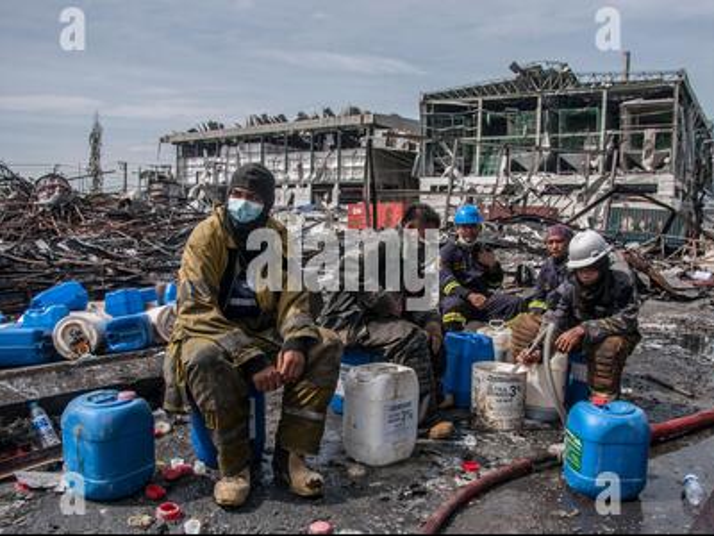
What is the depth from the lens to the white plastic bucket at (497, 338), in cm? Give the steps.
Edges: (496, 319), (496, 361)
Physical size across the view ≈ 32.3 cm
Size in the image = 361 - 319 = 42 px
Focal length ≈ 600 px
Depth = focal length * physical size / size in the image = 600 * 32.3 / 42 = 461.4 cm
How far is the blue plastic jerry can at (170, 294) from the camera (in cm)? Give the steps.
Edges: (170, 281), (169, 304)
Physical size across the view ≈ 24.0 cm
Size in the image = sqrt((170 - 169)^2 + (304 - 281)^2) = 23 px
Depth = focal length * physical size / size in the image = 600 * 24.0 / 23 = 626.1 cm
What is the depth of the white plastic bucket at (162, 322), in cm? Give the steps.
Edges: (162, 305), (162, 343)
Physical size across the view ≈ 34.4 cm
Size in the image = 343 - 305 = 38 px
Depth = focal length * physical size / size in the image = 600 * 34.4 / 38 = 543.2 cm
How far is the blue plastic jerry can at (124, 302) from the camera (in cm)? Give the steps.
Edges: (103, 302), (144, 302)
Physical size across the view ≈ 38.7 cm
Size in the image = 144 - 103 = 41 px
Depth = focal length * physical size / size in the image = 600 * 38.7 / 41 = 566.3 cm
